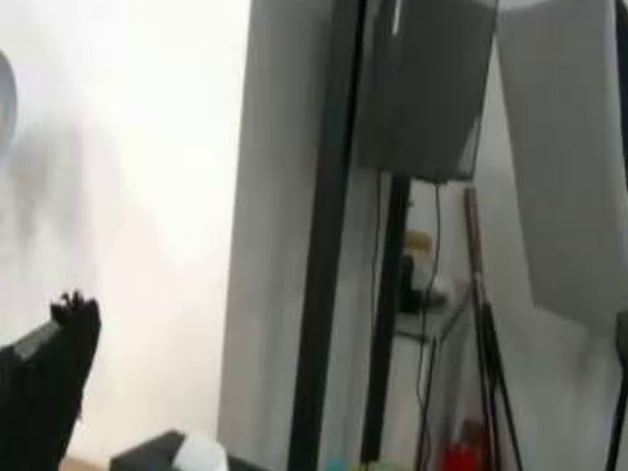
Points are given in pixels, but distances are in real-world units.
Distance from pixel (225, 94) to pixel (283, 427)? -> Around 47 centimeters.
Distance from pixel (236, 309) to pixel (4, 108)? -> Around 37 centimeters.
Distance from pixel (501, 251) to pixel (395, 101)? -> Around 216 centimeters.
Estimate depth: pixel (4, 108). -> Around 86 centimeters.
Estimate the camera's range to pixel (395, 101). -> Around 77 centimeters.
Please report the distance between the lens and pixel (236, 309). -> Around 92 centimeters.
